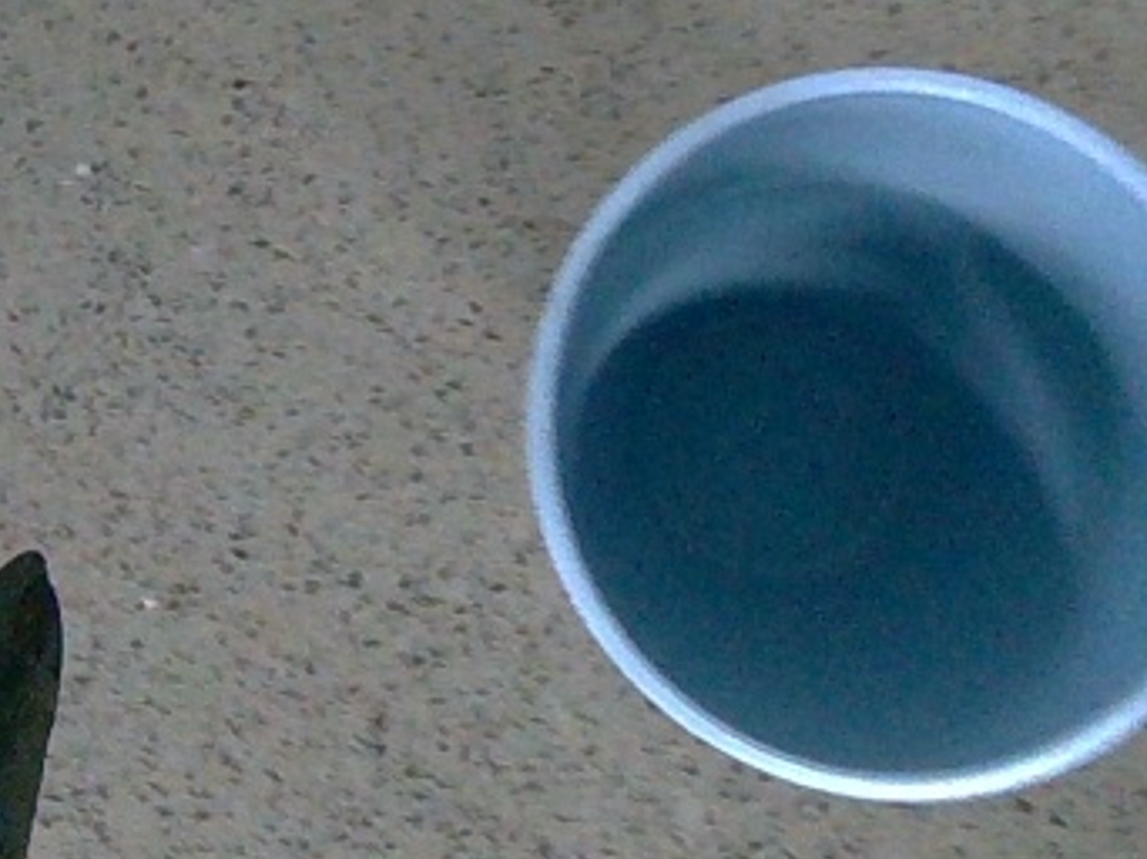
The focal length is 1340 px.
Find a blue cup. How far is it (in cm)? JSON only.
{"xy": [900, 400], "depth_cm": 23.7}
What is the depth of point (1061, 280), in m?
0.169
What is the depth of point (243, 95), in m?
0.260
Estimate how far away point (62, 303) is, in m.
0.257
